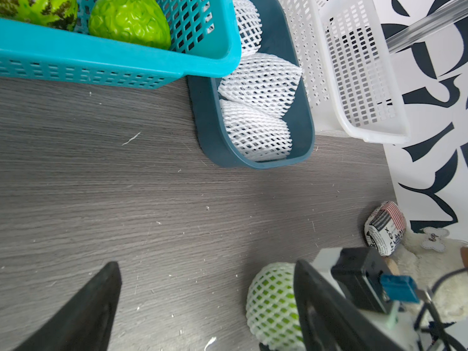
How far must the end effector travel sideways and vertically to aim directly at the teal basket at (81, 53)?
Left 0.064 meters and up 0.081 meters
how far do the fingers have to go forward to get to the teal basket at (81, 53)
Approx. 0.060 meters
